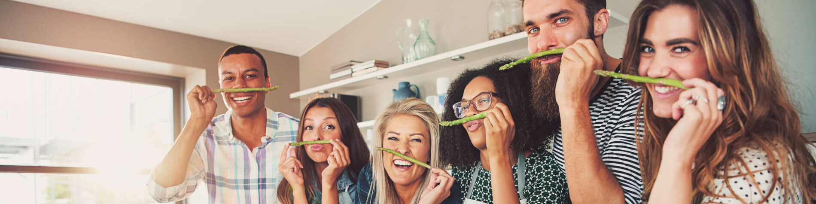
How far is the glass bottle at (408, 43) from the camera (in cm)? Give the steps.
Edges: (406, 19), (406, 63)
True span ≈ 32.6 cm
Span in the image = 63 − 19 = 44 px
Focal length ≈ 530 px
Depth = focal length × true span / span in the image = 530 × 32.6 / 44 = 392.7 cm
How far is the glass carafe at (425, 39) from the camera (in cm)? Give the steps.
Edges: (418, 20), (426, 57)
True span ≈ 27.1 cm
Span in the image = √((426 − 418)² + (57 − 20)²) = 38 px
Depth = focal length × true span / span in the image = 530 × 27.1 / 38 = 378.0 cm
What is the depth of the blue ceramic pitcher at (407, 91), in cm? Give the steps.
Edges: (392, 91), (419, 91)
True span ≈ 19.6 cm
Span in the image = 419 − 392 = 27 px
Depth = focal length × true span / span in the image = 530 × 19.6 / 27 = 384.7 cm
